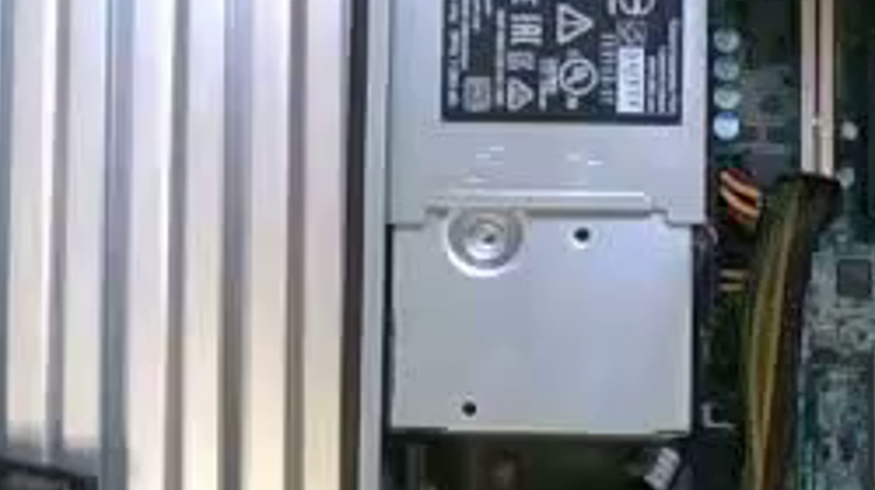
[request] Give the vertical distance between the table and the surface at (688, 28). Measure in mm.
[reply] Its height is 166 millimeters.
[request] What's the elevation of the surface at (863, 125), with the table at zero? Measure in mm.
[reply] It's 23 millimeters up.
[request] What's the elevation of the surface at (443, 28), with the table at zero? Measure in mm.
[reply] Its height is 167 millimeters.
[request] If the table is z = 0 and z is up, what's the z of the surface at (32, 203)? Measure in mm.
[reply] Its height is 0 millimeters.
